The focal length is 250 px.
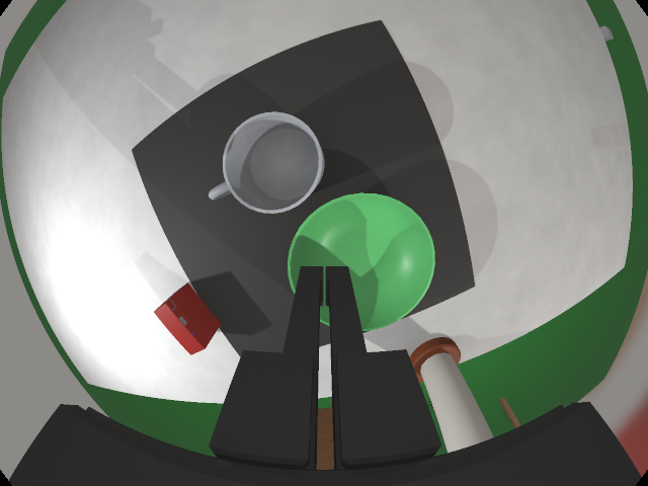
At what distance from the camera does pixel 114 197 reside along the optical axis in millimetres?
290

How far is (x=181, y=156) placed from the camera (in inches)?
10.72

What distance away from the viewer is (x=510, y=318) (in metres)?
0.335

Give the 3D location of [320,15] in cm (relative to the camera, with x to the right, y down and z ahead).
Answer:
(-0.4, -28.6, 21.6)

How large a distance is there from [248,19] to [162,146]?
0.680 ft

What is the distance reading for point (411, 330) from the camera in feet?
1.115

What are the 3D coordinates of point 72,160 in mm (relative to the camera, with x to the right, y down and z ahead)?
(-474, -155, 269)

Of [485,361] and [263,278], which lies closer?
[263,278]

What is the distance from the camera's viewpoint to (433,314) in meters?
0.331

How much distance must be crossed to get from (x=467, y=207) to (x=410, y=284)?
0.128 metres

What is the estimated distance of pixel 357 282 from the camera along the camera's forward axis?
0.311m

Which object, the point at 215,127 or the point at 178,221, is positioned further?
the point at 178,221

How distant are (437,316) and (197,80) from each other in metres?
0.474

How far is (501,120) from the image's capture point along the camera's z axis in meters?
0.245

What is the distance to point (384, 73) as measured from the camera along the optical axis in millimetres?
238

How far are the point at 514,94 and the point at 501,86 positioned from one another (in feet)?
0.086

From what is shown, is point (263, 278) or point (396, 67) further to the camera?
point (263, 278)
